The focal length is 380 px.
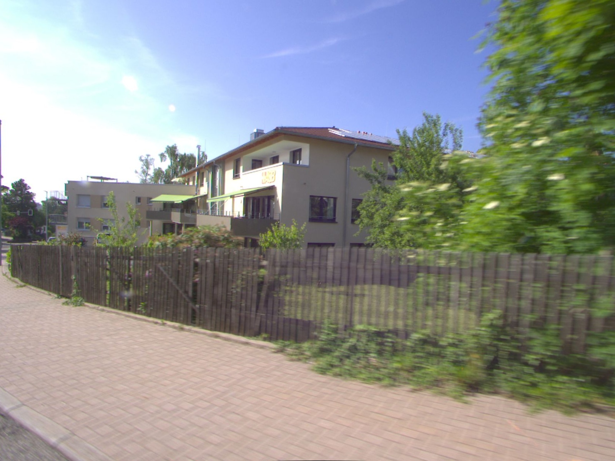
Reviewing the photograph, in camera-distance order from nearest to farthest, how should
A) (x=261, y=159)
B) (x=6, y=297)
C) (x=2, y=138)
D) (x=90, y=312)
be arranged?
(x=90, y=312)
(x=6, y=297)
(x=2, y=138)
(x=261, y=159)

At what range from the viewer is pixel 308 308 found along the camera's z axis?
12.4 m

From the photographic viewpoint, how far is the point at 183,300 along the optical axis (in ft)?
20.6

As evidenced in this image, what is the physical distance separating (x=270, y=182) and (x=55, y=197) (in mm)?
42341

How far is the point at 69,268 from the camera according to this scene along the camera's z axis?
9.11 m

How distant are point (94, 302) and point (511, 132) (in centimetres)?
835

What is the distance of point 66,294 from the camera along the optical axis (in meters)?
9.41

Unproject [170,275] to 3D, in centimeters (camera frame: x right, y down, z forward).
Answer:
(-228, 72, 631)

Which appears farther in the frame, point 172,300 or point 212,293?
point 172,300

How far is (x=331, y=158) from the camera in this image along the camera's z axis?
962 inches

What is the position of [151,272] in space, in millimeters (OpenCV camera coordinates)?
(-2752, 722, 6719)

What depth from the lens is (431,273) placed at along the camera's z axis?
367cm

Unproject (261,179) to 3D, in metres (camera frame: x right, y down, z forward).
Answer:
(-3.21, -3.44, 26.42)

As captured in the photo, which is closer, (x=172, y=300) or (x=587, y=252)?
(x=587, y=252)

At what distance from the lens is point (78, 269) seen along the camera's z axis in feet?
28.6

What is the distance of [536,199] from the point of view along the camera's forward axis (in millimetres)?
4360

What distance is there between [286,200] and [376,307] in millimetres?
11272

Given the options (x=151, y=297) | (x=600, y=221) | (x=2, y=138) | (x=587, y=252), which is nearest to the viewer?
(x=600, y=221)

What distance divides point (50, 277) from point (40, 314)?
320 cm

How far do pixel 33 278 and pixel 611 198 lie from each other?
45.2 ft

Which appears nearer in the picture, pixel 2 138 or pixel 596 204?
pixel 596 204

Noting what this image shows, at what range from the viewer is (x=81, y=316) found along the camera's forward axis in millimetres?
7205

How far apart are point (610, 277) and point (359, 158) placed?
2316 cm
